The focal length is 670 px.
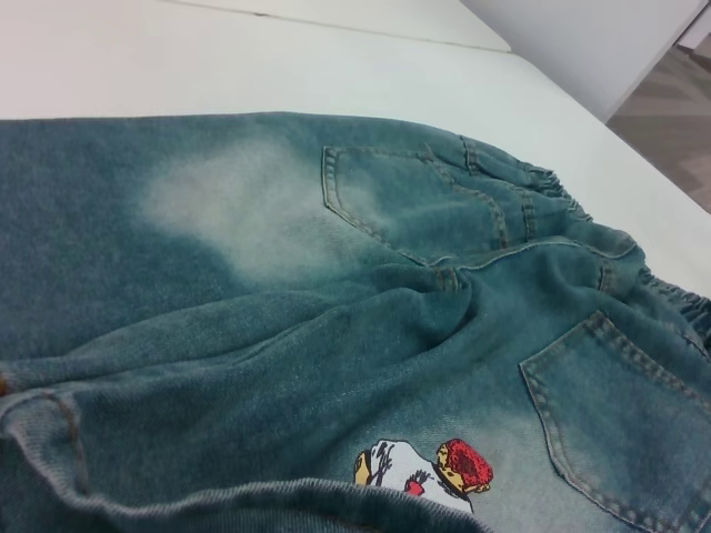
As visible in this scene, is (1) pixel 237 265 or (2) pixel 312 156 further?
(2) pixel 312 156

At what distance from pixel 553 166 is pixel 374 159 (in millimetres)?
268

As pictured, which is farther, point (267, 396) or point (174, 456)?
point (267, 396)

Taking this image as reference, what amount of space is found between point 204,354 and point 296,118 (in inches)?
9.01

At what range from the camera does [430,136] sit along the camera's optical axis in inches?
19.79

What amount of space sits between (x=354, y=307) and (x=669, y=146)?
348.5 centimetres

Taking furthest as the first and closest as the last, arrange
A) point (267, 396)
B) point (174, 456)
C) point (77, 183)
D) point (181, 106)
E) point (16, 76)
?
point (181, 106) > point (16, 76) > point (77, 183) > point (267, 396) > point (174, 456)

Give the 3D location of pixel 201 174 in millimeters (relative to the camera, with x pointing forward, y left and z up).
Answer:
(344, 74, 49)

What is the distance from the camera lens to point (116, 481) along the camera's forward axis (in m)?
0.193

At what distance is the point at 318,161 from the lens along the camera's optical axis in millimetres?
410

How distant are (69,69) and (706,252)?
60.3 cm

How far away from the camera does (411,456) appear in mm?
269

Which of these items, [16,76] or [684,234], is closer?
[16,76]

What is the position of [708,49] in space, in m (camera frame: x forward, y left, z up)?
(5.062, -2.667, 1.650)

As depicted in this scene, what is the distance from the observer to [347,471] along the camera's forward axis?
246 millimetres

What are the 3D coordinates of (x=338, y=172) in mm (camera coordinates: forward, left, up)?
(413, 6, 60)

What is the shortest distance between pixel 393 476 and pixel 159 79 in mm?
271

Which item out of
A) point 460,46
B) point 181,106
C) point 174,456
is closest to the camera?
point 174,456

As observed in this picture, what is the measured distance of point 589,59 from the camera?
89.6 centimetres

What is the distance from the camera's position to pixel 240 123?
0.394 meters

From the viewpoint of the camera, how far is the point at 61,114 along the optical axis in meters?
0.330

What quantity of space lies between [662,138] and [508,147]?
3.150 m

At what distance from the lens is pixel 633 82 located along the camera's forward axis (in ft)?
2.854
